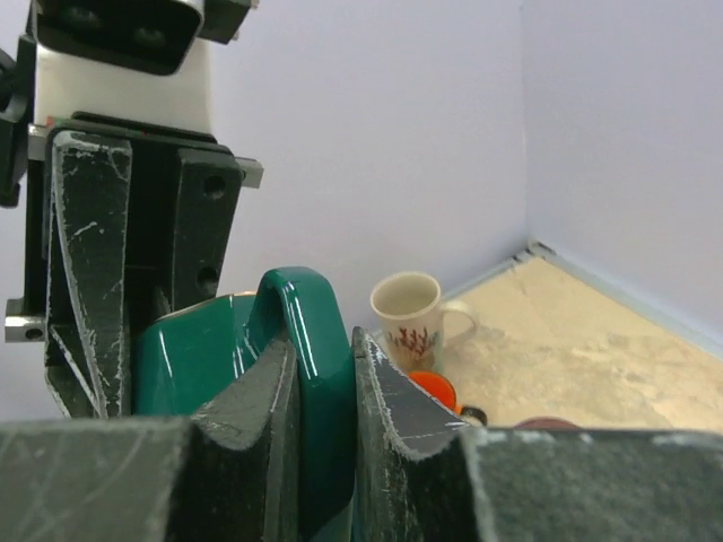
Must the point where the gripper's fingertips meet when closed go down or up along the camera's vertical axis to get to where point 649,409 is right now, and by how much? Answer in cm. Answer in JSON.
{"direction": "down", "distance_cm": 13.7}

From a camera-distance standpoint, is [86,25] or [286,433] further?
[86,25]

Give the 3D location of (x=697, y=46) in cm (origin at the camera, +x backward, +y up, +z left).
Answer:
(-53.2, 23.4, -35.0)

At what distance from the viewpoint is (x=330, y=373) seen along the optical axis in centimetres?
11.4

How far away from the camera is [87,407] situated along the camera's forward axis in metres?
0.172

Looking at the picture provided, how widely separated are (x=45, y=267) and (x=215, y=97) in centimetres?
45.6

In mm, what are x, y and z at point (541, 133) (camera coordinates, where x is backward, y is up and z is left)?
(-790, 216, -282)

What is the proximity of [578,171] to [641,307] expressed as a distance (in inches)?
8.62

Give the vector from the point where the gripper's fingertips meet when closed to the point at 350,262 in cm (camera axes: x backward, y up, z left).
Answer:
(-63.0, 4.1, 0.8)

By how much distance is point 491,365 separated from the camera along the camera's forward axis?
70.3 cm

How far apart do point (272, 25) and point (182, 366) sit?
53.8cm

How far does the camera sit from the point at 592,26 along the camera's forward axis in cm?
62.9

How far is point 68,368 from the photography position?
18.2 cm

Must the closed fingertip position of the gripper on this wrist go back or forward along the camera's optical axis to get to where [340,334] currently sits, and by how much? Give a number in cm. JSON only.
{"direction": "back", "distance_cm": 2.6}

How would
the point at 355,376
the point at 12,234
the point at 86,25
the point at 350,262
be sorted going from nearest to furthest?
the point at 355,376 → the point at 86,25 → the point at 12,234 → the point at 350,262

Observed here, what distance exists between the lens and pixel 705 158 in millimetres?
576

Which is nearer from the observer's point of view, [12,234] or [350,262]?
[12,234]

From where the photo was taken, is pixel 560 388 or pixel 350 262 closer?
pixel 560 388

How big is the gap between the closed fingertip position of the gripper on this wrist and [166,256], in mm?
68

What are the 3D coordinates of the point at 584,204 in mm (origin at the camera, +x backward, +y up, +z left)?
(-774, 101, -341)

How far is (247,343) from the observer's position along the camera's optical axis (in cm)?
15.2

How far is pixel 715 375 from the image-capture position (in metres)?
0.616

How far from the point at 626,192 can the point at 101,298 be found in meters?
0.714

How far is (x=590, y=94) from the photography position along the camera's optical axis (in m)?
0.674

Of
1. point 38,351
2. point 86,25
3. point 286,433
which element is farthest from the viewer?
point 38,351

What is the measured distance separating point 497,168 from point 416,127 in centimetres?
18.3

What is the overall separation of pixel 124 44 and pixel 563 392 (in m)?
0.636
